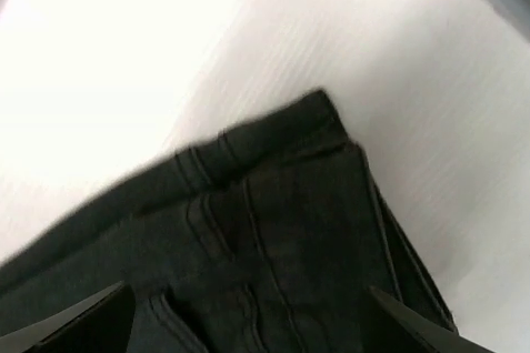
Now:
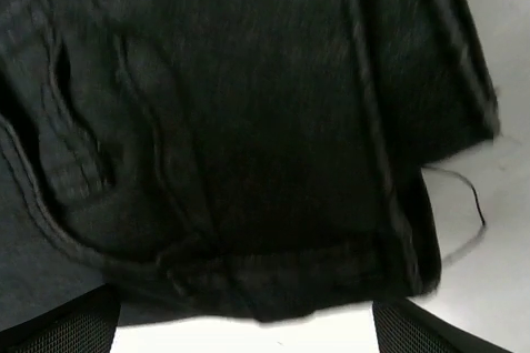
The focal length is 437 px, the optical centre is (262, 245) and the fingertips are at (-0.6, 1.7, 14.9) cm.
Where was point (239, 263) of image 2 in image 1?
out of view
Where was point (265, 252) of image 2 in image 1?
out of view
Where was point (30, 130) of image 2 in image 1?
[213, 349]
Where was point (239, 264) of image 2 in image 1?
out of view
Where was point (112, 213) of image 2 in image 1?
out of view
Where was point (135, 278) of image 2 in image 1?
out of view
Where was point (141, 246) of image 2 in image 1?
out of view
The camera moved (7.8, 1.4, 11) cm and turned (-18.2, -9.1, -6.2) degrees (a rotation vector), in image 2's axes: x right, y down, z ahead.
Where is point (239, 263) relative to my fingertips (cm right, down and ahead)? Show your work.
Match in image 1: out of view, so can't triangulate
Estimated depth ≈ 13.4 cm
Right of the camera = (x - centre x) · depth / focal length = (239 - 262) · 13.4 / 437 = -0.7 cm
Down from the camera = (y - centre y) · depth / focal length = (263 - 245) · 13.4 / 437 = 0.6 cm
From the fingertips = (right, down, depth) - fingertips = (-0.7, 0.6, 13.4) - (-0.6, 1.7, 14.9) = (-0.1, -1.1, -1.5) cm
Would the fingertips close on that exact spot? no
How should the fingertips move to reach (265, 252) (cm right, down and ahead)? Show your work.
Match in image 1: out of view, so can't triangulate
Estimated depth ≈ 13.1 cm
Right of the camera = (x - centre x) · depth / focal length = (265 - 262) · 13.1 / 437 = 0.1 cm
Down from the camera = (y - centre y) · depth / focal length = (252 - 245) · 13.1 / 437 = 0.2 cm
From the fingertips = (right, down, depth) - fingertips = (0.1, 0.2, 13.1) - (-0.6, 1.7, 14.9) = (0.7, -1.5, -1.8) cm
Would the fingertips close on that exact spot? no
